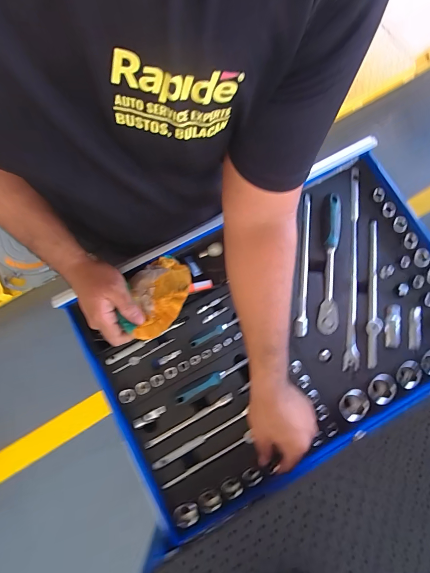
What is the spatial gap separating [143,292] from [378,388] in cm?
39.8

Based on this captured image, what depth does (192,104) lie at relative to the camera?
0.218 m

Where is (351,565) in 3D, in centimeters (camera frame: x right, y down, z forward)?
(16.4, 33.5, 36.4)

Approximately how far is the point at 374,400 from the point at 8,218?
58.0 centimetres

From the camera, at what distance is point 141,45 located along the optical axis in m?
0.188

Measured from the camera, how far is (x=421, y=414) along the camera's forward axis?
1.331 ft

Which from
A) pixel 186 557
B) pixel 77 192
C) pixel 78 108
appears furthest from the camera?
pixel 186 557

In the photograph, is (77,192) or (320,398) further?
(320,398)

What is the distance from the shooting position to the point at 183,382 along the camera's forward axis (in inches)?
18.76

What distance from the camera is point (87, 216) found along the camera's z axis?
0.383m

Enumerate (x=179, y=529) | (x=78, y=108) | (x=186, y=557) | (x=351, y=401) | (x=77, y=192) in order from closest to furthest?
1. (x=78, y=108)
2. (x=77, y=192)
3. (x=186, y=557)
4. (x=179, y=529)
5. (x=351, y=401)

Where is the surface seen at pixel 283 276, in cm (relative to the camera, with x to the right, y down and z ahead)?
(8.9, -1.3, 39.0)

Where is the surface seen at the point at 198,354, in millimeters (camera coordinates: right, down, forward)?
(-27, 108, 481)

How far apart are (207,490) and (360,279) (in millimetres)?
413

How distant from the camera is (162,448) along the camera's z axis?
1.510ft

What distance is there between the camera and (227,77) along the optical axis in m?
0.204

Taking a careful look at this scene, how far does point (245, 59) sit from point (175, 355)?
0.398 m

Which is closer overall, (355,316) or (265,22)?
(265,22)

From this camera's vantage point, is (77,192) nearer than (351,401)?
Yes

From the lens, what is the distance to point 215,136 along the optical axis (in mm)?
253

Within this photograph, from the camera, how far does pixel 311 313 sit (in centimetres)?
50.8

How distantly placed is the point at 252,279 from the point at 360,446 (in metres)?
0.261

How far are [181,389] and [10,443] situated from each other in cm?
125.3
